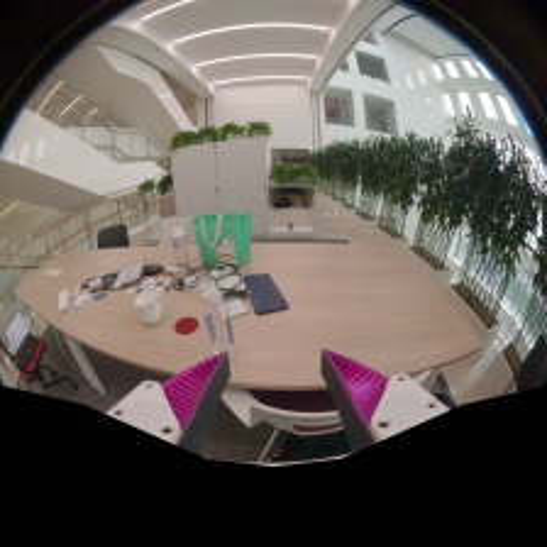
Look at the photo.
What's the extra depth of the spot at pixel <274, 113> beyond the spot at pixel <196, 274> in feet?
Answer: 17 ft farther.
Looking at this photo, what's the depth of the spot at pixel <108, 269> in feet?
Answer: The spot at pixel <108, 269> sits about 4 ft away.
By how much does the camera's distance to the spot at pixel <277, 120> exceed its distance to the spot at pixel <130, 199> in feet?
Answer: Just about 7 ft.
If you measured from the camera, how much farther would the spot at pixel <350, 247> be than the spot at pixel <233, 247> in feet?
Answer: Depth difference is 1 ft.
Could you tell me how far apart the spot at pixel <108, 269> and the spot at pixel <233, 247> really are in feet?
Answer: 3 ft
